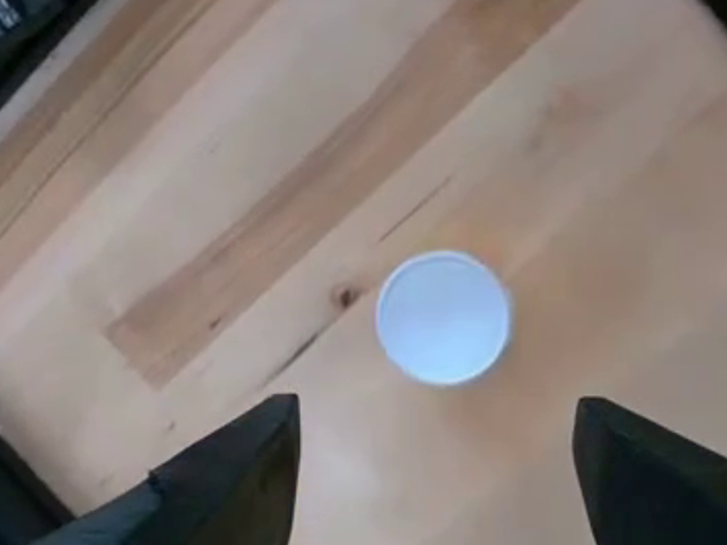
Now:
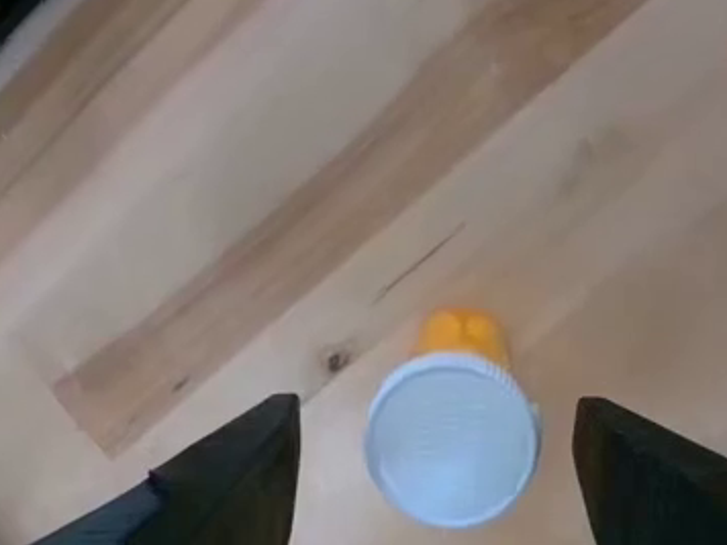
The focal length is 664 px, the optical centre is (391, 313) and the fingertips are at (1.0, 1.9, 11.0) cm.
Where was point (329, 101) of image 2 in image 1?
[336, 77]
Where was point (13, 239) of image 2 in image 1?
[70, 204]
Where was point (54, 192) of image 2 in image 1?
[105, 162]
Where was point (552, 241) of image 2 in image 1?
[524, 189]
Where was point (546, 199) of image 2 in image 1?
[517, 154]
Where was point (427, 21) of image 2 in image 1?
[416, 9]
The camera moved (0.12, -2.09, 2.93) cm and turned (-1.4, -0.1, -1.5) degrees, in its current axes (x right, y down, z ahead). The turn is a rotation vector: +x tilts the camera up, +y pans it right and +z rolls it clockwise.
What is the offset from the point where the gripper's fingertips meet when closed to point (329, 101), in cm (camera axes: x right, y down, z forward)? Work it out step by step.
Match in image 1: (336, 77)
Lens distortion: small
Corrected for the turn = (336, 77) rotated by (1.4, 0.1, 1.5) degrees = (343, 57)
Shift in y = 57 - 101 = -44 px
Pixels from centre = 57 - 313 = -256 px
Depth = (focal length · move down - pixels from centre · move ahead) / shift = (664 · (-2.09) - (-256) · 2.93) / (-44) = (-1387.76 - (-750.08)) / (-44) = -637.68 / (-44) = 14.5 cm
Right of the camera = (x - centre x) · depth / focal length = (329 - 391) · 14.5 / 664 = -1.4 cm
Down from the camera = (y - centre y) · depth / focal length = (101 - 313) · 14.5 / 664 = -4.6 cm
Offset = (right, down, depth) - fingertips = (-1.4, -4.6, 14.5) - (1.0, 1.9, 11.0) = (-2.4, -6.5, 3.5) cm
Between the fingers? no
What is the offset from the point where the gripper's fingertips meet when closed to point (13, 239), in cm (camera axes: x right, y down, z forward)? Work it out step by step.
Match in image 1: (70, 204)
Lens distortion: small
Corrected for the turn = (70, 204) rotated by (1.4, 0.1, 1.5) degrees = (73, 179)
Shift in x = 73 - 13 = 60 px
Pixels from centre = 73 - 391 = -318 px
Depth = (focal length · move right - pixels from centre · move ahead) / shift = (664 · 0.12 - (-318) · 2.93) / 60 = (79.68 - (-931.74)) / 60 = 1011.42 / 60 = 16.9 cm
Right of the camera = (x - centre x) · depth / focal length = (13 - 391) · 16.9 / 664 = -9.6 cm
Down from the camera = (y - centre y) · depth / focal length = (239 - 313) · 16.9 / 664 = -1.9 cm
Offset = (right, down, depth) - fingertips = (-9.6, -1.9, 16.9) - (1.0, 1.9, 11.0) = (-10.6, -3.8, 5.9) cm
Between the fingers? no
